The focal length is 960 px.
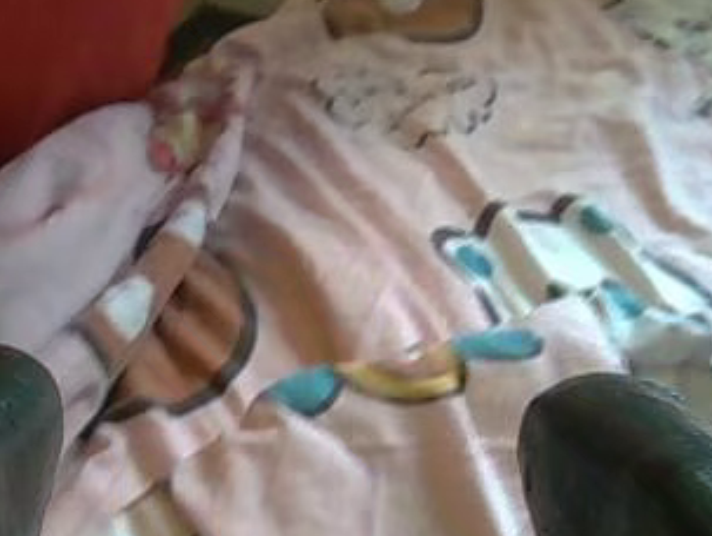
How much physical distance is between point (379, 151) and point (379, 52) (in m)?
0.163

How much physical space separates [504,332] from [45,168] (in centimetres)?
27.1

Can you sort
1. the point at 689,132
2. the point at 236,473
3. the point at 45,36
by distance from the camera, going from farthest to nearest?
the point at 689,132 → the point at 45,36 → the point at 236,473

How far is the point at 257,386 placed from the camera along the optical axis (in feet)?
1.675

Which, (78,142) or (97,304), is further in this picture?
(78,142)

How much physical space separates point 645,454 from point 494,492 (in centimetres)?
34.3

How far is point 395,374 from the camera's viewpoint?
44.7 centimetres

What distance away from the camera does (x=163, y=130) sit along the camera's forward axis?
692mm

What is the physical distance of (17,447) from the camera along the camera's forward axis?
8.4cm

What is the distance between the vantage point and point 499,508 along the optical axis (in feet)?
1.336

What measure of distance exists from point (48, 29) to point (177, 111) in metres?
0.180

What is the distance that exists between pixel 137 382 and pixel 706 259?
42.4 cm

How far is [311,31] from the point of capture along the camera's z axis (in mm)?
875

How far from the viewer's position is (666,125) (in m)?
0.842

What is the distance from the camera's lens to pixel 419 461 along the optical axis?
16.57 inches

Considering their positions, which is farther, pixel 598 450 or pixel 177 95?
pixel 177 95

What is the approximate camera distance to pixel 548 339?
47.8 cm

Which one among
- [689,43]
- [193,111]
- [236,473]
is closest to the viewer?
[236,473]

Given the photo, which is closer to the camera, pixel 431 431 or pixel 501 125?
pixel 431 431

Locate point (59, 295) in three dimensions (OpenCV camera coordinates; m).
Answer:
(-0.152, 0.014, 0.474)

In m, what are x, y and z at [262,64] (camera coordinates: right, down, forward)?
(-0.081, -0.168, 0.813)

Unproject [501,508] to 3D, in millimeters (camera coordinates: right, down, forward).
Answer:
(61, 103, 409)

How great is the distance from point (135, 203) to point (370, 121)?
9.63 inches
